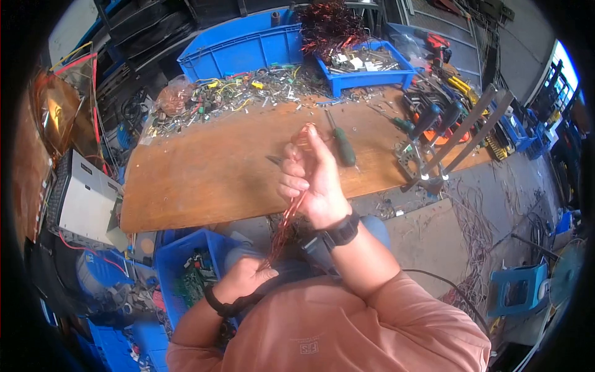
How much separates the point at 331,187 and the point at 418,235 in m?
1.03

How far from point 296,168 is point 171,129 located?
0.61 meters

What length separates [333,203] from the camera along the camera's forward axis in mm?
259

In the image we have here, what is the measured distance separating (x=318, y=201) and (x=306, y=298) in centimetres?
18.4

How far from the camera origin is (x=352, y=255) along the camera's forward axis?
0.27 m

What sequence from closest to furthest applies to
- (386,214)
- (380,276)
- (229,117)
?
(380,276) → (229,117) → (386,214)

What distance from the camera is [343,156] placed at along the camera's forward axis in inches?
17.81

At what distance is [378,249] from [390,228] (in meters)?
0.85

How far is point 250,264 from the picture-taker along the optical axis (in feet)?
0.98

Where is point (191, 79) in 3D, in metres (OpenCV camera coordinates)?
(-0.435, -0.399, 0.576)

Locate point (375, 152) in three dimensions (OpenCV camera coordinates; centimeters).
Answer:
(18.5, -7.5, 46.1)

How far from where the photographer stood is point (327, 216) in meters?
0.26

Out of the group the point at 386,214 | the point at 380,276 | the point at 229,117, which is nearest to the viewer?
the point at 380,276

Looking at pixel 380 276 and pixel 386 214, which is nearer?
pixel 380 276

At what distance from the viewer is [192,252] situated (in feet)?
2.94

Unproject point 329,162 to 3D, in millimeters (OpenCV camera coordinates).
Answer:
(35, -25, 253)

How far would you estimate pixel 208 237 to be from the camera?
2.378 feet

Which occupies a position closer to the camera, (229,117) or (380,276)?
(380,276)

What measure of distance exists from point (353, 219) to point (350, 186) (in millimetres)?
171

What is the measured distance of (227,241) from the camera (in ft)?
2.85

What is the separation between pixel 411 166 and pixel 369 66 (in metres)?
0.32

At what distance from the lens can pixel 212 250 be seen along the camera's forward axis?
0.70 metres
